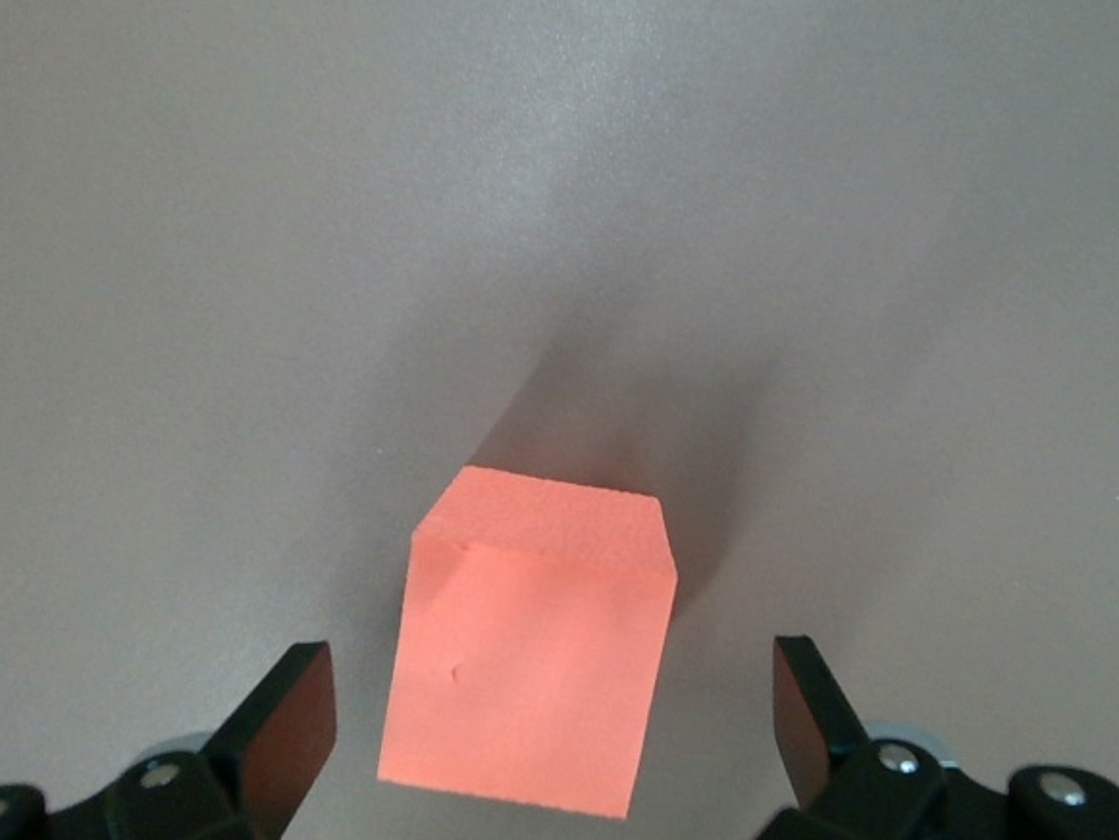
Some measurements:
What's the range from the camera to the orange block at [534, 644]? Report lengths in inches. around 6.7 in
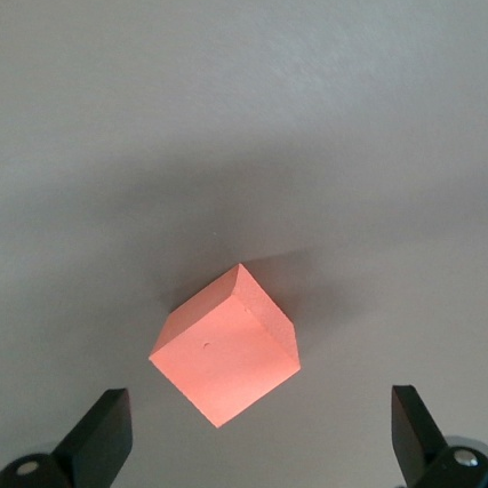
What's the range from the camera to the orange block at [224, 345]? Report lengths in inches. around 9.8 in
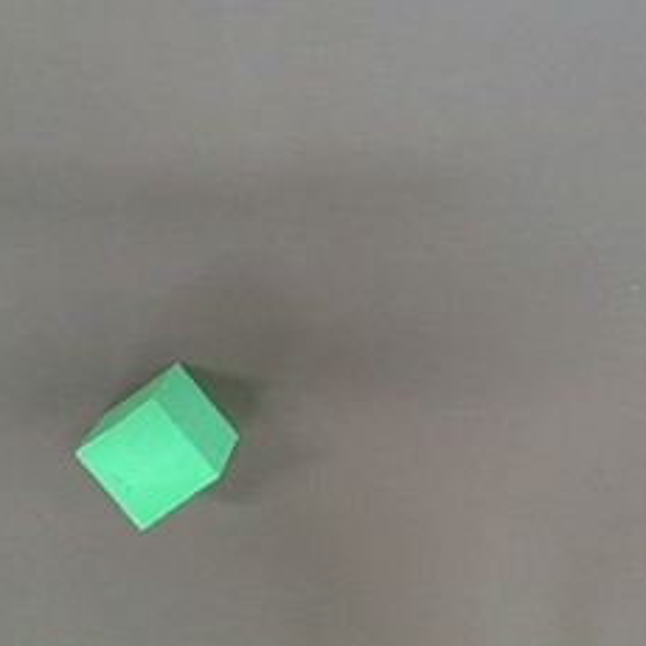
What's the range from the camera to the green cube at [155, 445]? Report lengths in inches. around 24.5 in
